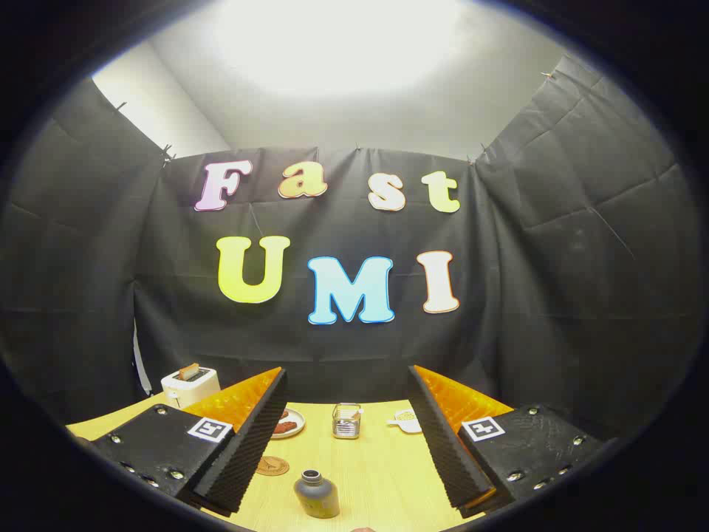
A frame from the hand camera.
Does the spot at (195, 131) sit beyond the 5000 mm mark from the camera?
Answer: no
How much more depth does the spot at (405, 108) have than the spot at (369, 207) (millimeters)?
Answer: 909 mm
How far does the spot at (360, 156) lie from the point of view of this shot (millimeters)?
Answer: 1129 mm
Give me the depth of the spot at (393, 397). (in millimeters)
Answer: 830 mm
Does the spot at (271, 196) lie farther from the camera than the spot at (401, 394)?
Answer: yes
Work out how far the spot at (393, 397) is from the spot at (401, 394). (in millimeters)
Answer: 37 mm
